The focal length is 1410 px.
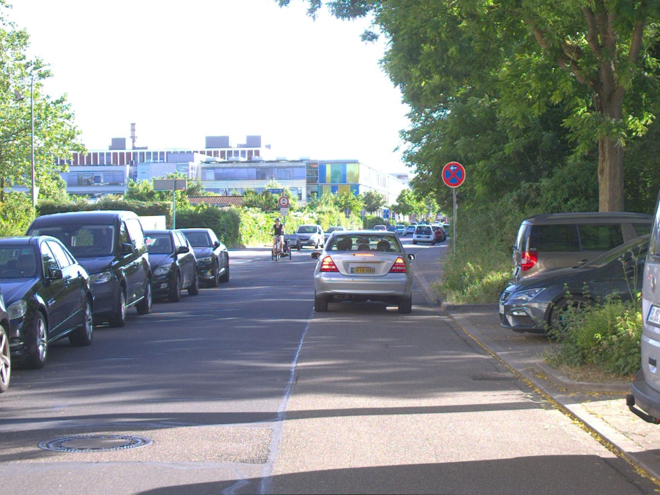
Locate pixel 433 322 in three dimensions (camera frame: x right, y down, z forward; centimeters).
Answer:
(163, 118, 2225)

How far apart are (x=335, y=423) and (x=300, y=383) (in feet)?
9.33

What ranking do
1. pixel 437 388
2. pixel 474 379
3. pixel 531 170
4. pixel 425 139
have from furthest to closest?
pixel 425 139
pixel 531 170
pixel 474 379
pixel 437 388

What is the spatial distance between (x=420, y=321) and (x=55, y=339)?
27.3 ft

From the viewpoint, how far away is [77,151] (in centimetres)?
7542

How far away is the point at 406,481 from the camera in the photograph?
337 inches

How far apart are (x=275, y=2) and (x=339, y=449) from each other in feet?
74.4

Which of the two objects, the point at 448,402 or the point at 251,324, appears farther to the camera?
the point at 251,324

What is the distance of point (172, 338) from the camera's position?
1918 cm

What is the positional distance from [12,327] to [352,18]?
2105cm

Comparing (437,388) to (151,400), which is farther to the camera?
(437,388)

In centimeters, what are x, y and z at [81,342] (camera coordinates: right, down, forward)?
(-322, 123, 1835)

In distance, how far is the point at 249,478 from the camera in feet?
28.2

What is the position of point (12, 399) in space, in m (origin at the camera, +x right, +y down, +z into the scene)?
(-2.85, 1.35, 12.70)

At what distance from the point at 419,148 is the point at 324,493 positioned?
1775 inches

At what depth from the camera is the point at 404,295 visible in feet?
76.3

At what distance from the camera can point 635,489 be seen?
8375mm

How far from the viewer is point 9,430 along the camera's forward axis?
1079cm

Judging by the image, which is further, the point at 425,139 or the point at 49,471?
the point at 425,139

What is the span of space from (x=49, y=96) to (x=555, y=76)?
4942cm

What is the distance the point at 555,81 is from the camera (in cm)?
2560

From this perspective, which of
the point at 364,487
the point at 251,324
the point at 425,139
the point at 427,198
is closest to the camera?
the point at 364,487

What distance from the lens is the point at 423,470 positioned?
29.5ft
